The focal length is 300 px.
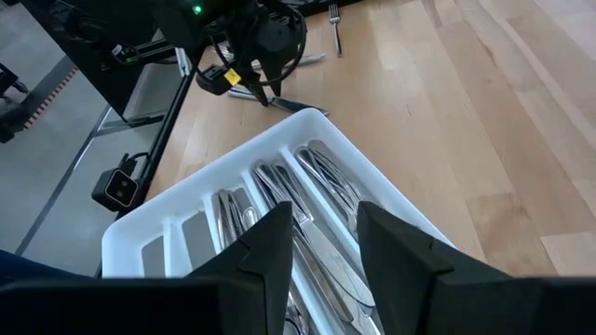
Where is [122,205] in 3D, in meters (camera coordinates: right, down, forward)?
(-0.245, 0.054, 0.423)

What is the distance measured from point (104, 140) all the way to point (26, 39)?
9.351 ft

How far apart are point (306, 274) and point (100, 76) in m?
2.378

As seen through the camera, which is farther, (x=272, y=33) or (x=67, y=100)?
(x=67, y=100)

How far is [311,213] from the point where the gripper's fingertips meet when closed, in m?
0.229

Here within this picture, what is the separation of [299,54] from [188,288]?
40.1 centimetres

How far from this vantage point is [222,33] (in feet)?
1.251

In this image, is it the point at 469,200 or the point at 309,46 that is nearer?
the point at 469,200

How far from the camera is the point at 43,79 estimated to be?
323.4cm

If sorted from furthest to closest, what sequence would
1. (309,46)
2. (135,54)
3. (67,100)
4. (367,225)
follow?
(67,100), (135,54), (309,46), (367,225)

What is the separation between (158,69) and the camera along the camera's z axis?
2.680 meters

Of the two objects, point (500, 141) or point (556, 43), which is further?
point (556, 43)

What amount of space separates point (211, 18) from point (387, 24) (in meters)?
0.345

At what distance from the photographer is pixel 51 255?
1.685 metres

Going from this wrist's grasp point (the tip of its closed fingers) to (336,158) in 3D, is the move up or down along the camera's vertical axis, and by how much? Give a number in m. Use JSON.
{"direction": "up", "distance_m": 0.028}

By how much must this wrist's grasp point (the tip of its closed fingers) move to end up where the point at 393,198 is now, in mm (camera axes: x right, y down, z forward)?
(80, 12, 176)

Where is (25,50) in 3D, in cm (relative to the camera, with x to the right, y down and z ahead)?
(-328.3, -140.2, 363.6)

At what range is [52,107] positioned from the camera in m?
2.947

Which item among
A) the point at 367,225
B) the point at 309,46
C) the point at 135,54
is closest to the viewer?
the point at 367,225

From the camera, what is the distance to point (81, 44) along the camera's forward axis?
71.4 centimetres

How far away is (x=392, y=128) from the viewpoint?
0.393m

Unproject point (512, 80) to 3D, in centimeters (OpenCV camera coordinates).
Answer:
(27.4, -10.9, 38.1)

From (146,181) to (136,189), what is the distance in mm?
26

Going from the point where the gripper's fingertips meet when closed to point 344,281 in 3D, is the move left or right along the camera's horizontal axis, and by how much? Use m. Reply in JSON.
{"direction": "right", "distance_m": 0.033}

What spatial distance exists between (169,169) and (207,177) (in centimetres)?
13.2

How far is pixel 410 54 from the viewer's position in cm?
47.3

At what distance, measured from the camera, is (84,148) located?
7.475 ft
